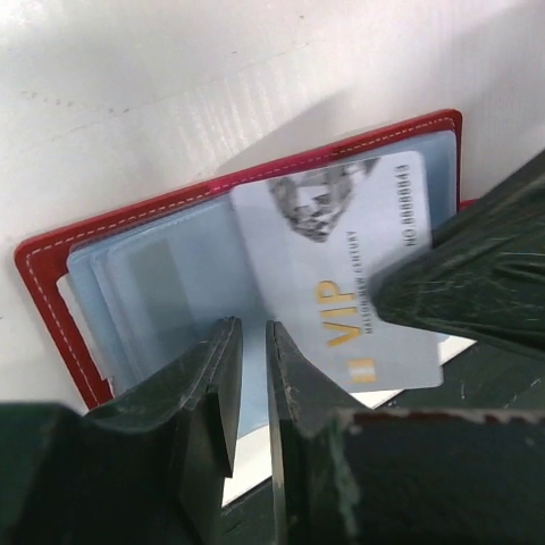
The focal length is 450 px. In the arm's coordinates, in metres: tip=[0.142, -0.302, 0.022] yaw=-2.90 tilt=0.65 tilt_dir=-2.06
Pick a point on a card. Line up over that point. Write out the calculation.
Card: pixel (324, 229)
Going straight down, the gripper lands at: (248, 322)
Offset right in the image ≈ 0.021 m
Offset up in the image ≈ 0.034 m
Image right, in the arm's axes = (cos(yaw), sin(yaw)) = (cos(-2.90), sin(-2.90)) = (-0.971, -0.239)
Image up, in the arm's axes = (-sin(yaw), cos(yaw)) = (0.239, -0.971)
Move = offset right × image right + offset up × image up = 0.021 × (-0.971, -0.239) + 0.034 × (0.239, -0.971) = (-0.012, -0.038) m
Target = tip + move = (0.142, -0.302) + (-0.012, -0.038) = (0.130, -0.340) m
Length of the move = √((-0.012)² + (-0.038)²) = 0.040 m
Lined up before moving (within 0.02 m)? 0.040 ≥ 0.02, so no
